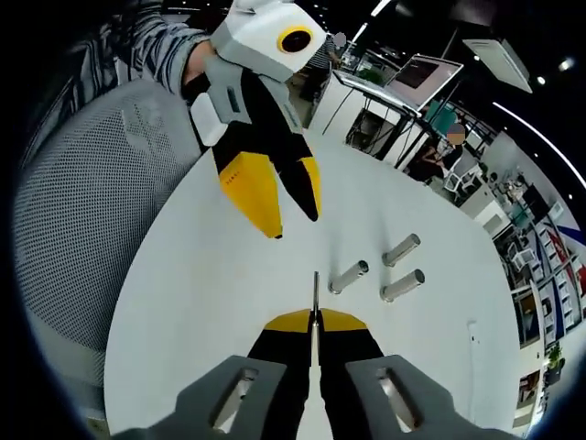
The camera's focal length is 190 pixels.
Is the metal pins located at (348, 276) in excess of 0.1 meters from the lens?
Yes.
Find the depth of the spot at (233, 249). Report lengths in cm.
~20.7 centimeters.
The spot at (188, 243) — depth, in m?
~0.189 meters.
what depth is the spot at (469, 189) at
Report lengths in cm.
~245.1 centimeters.
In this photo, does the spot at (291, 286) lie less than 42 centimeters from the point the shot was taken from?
Yes.
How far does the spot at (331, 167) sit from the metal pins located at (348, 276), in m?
~0.255 meters.
